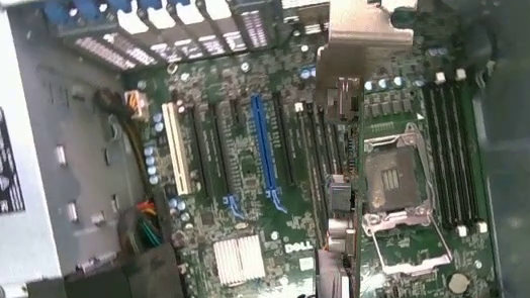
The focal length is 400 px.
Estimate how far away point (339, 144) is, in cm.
38.6
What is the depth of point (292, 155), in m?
0.39
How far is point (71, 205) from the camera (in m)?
0.27
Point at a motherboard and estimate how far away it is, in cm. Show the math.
Location: (245, 158)
Endpoints: (168, 203), (477, 154)
Size in the image = sqrt((477 - 168)^2 + (203 - 154)^2) = 313 px
Physical size: about 30.4 cm
Depth = focal length * physical size / size in the image = 400 * 30.4 / 313 = 38.8 cm
